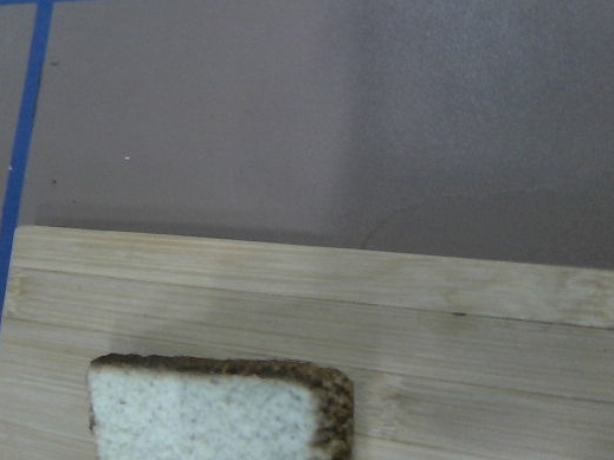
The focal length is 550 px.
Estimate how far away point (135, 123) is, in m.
0.262
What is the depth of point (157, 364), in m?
0.175
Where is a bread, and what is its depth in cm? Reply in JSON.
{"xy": [186, 427], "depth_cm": 16.7}
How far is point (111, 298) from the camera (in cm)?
23.4
